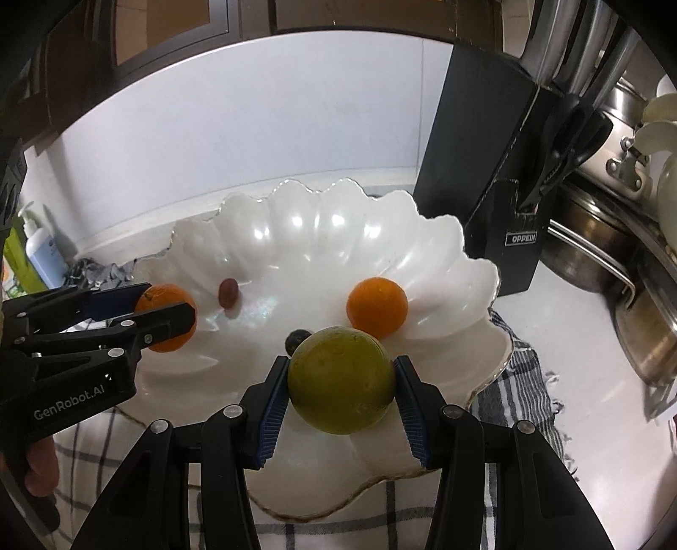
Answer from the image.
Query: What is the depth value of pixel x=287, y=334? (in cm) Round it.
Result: 20 centimetres
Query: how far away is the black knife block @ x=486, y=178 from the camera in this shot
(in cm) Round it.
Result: 16 centimetres
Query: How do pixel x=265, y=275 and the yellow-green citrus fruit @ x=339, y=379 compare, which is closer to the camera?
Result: the yellow-green citrus fruit @ x=339, y=379
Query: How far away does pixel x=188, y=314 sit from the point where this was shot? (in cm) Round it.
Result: 13 centimetres
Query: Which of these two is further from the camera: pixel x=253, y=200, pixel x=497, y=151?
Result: pixel x=253, y=200
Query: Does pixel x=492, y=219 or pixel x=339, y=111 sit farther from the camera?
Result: pixel x=339, y=111
